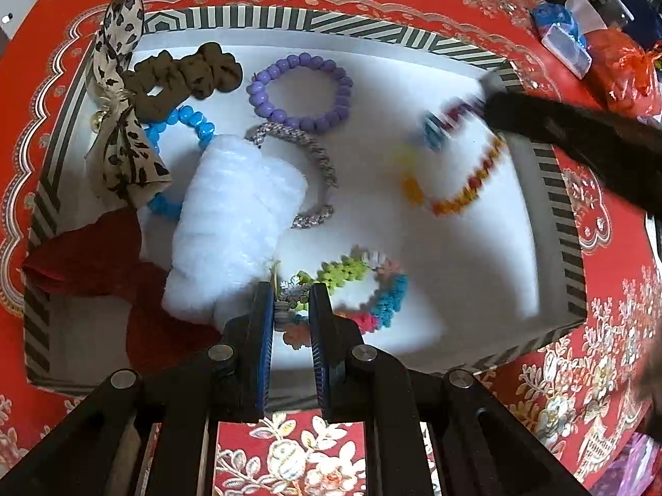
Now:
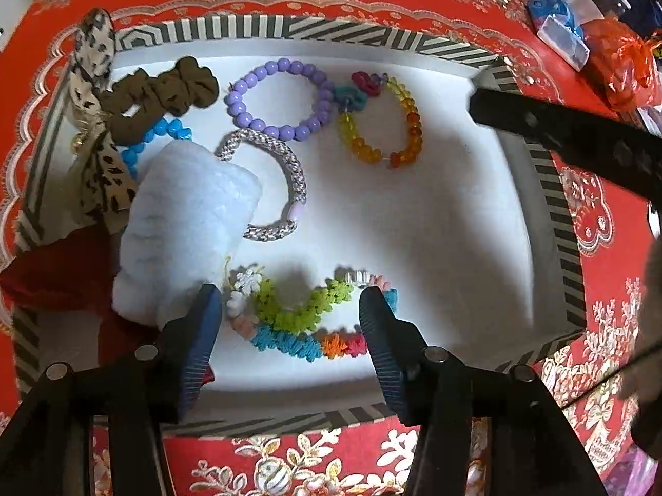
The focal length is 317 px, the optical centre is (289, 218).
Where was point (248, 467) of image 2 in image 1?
[262, 450]
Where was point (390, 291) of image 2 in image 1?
[402, 275]
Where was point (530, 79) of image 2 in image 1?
[534, 84]
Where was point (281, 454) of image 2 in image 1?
[296, 436]
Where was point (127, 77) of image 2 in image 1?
[149, 59]
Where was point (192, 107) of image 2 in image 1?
[215, 91]
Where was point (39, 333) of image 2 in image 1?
[50, 308]
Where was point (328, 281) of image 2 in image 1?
[343, 258]
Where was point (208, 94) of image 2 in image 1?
[232, 79]
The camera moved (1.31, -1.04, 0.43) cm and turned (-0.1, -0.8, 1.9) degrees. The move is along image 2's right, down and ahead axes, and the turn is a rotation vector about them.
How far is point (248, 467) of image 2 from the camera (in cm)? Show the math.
In image 1: (262, 450)
Lens distortion: too large to triangulate
Estimated depth ≈ 12.6 cm
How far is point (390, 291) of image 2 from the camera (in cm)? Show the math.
In image 1: (402, 275)
Lens distortion: too large to triangulate
Estimated depth ≈ 15.7 cm
